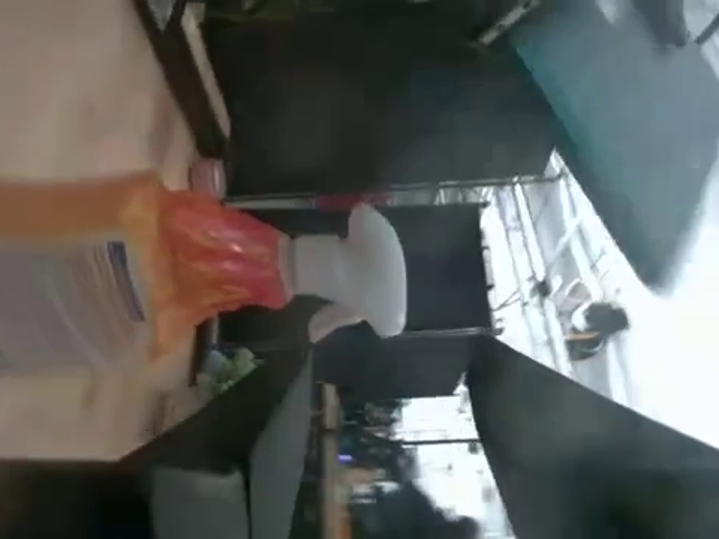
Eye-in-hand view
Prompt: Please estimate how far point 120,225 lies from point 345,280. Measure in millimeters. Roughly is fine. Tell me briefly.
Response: 106 millimeters or so.

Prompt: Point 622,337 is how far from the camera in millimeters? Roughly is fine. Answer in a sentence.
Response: That's 3734 millimeters.

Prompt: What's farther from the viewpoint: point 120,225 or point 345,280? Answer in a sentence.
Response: I think point 345,280.

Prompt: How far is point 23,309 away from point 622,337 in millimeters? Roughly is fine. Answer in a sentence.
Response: My estimate is 4154 millimeters.

